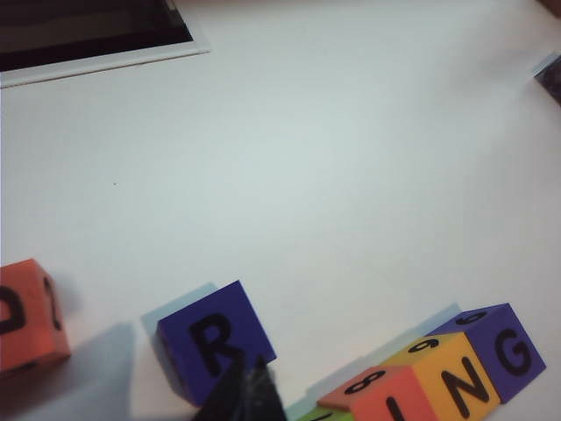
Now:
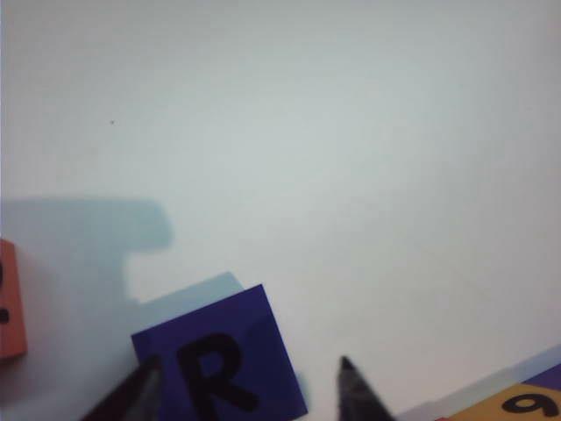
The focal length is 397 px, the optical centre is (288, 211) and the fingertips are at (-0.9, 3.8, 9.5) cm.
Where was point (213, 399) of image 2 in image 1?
[216, 355]
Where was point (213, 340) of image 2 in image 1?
[212, 318]
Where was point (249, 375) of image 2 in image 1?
[237, 338]
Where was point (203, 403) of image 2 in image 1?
[210, 358]
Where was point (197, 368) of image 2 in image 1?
[203, 337]
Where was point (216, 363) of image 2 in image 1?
[215, 332]
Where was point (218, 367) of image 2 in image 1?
[217, 334]
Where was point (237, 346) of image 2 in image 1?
[227, 320]
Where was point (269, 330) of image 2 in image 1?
[246, 308]
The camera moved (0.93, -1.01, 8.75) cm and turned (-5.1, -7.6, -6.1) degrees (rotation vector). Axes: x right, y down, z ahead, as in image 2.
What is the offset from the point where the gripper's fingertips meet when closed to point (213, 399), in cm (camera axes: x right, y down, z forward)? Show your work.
Match in image 1: (216, 355)
Lens distortion: small
Corrected for the turn = (216, 355) rotated by (5.1, 7.6, 6.1) degrees = (258, 309)
Parallax in y = 309 − 399 = -90 px
Pixels from centre = 309 − 211 = 98 px
Depth = (focal length × move down − pixels from centre × move ahead) ÷ parallax = (397 × (-1.01) − 98 × 8.75) ÷ (-90) = (-400.97 − 857.5) ÷ (-90) = -1258.47 ÷ (-90) = 14.0 cm
Right of the camera = (x − centre x) × depth ÷ focal length = (213 − 288) × 14.0 ÷ 397 = -2.6 cm
Down from the camera = (y − centre y) × depth ÷ focal length = (399 − 211) × 14.0 ÷ 397 = 6.6 cm
Offset = (right, down, depth) − fingertips = (-2.6, 6.6, 14.0) − (-0.9, 3.8, 9.5) = (-1.7, 2.8, 4.5) cm
Is that point where the fingertips would close? no
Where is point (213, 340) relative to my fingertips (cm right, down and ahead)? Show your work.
Match in image 1: (212, 318)
Lens distortion: small
Corrected for the turn = (212, 318) rotated by (5.1, 7.6, 6.1) degrees = (258, 274)
Parallax in y = 274 − 340 = -66 px
Pixels from centre = 274 − 211 = 63 px
Depth = (focal length × move down − pixels from centre × move ahead) ÷ parallax = (397 × (-1.01) − 63 × 8.75) ÷ (-66) = (-400.97 − 551.25) ÷ (-66) = -952.22 ÷ (-66) = 14.4 cm
Right of the camera = (x − centre x) × depth ÷ focal length = (213 − 288) × 14.4 ÷ 397 = -2.7 cm
Down from the camera = (y − centre y) × depth ÷ focal length = (340 − 211) × 14.4 ÷ 397 = 4.7 cm
Offset = (right, down, depth) − fingertips = (-2.7, 4.7, 14.4) − (-0.9, 3.8, 9.5) = (-1.8, 0.9, 4.9) cm
Is that point where the fingertips would close? no
